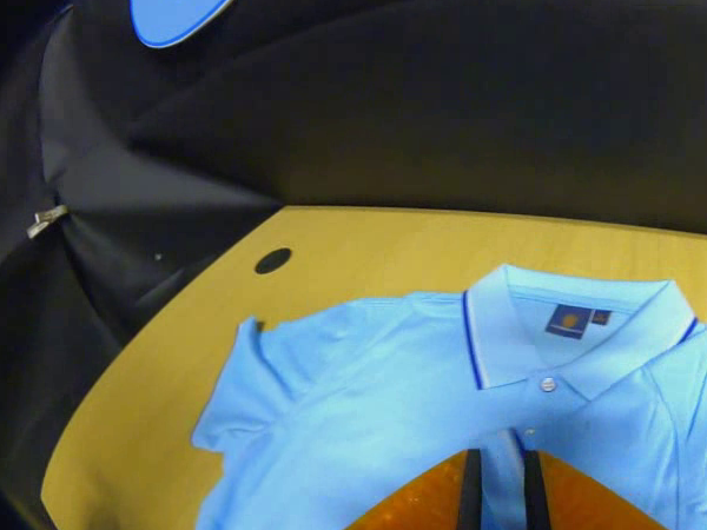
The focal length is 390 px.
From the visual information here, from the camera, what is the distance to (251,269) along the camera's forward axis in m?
0.487

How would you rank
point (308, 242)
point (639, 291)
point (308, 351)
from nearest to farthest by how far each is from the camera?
point (639, 291) → point (308, 351) → point (308, 242)

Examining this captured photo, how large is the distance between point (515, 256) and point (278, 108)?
0.304m

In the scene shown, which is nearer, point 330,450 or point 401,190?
point 330,450

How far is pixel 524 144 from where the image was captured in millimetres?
271

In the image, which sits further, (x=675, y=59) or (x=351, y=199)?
(x=351, y=199)

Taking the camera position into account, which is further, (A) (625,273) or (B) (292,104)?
(B) (292,104)

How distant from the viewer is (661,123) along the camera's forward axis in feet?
0.588

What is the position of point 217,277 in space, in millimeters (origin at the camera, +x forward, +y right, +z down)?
(513, -196, 16)

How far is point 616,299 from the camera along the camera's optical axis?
23.0cm

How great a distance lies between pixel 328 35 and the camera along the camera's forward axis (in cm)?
26.3

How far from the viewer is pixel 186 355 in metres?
0.383

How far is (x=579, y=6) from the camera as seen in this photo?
0.149 m

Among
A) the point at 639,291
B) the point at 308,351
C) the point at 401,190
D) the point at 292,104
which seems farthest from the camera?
the point at 401,190

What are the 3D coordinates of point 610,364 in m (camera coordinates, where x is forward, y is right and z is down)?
(0.191, 0.159, 0.073)

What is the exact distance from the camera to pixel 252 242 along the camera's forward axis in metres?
0.564

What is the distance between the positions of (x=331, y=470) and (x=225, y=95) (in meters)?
0.438

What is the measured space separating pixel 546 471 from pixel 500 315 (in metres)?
0.177

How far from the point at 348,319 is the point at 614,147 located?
0.273m

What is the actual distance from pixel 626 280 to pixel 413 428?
0.208 meters

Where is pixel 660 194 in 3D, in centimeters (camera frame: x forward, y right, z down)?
(22.8, 24.1, -7.3)

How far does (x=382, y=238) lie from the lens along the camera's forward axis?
42.2 cm

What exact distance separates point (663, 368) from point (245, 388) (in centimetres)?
31.8
